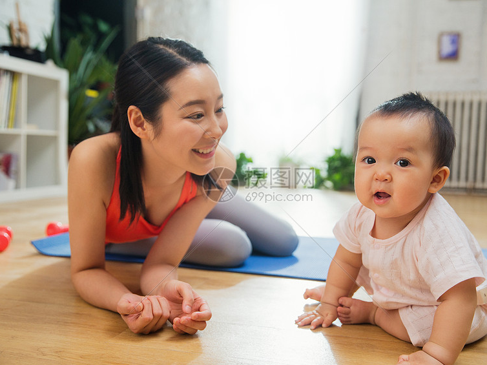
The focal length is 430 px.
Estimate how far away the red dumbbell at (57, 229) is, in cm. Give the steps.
Opposite edges: (45, 230), (68, 225)
Actual size ≈ 7.7 cm
Apparent size = sqrt((68 - 45)^2 + (230 - 225)^2) = 24 px
Depth = focal length * actual size / apparent size = 430 * 7.7 / 24 = 138.0 cm
